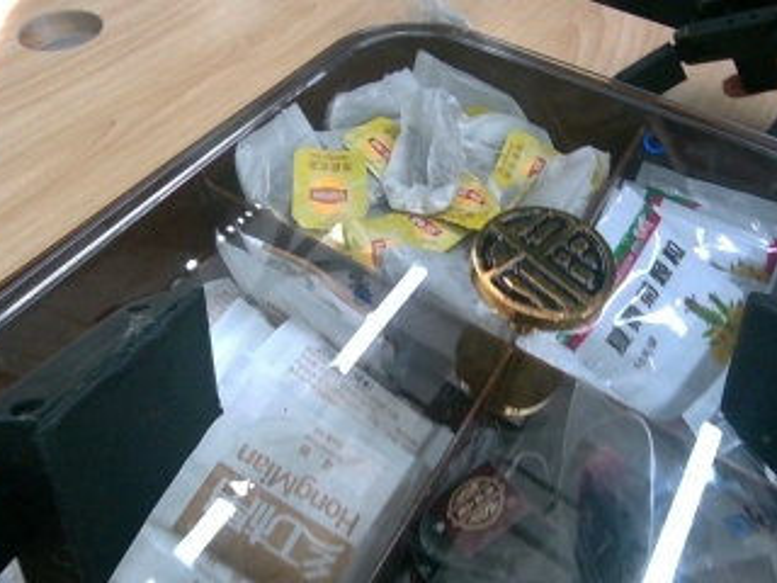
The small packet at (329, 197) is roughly 3 cm across.
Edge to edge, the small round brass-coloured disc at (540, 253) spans 3 cm.
